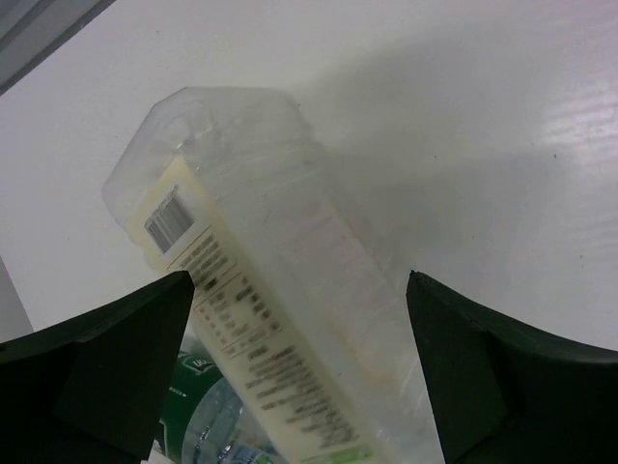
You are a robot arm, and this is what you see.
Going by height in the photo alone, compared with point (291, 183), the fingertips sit lower.
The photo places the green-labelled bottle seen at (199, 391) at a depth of 23.8 centimetres.
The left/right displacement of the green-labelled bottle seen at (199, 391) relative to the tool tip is 6.5 centimetres to the left.
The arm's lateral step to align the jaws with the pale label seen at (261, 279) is 1.2 centimetres to the left.
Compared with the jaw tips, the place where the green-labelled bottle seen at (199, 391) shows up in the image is lower.
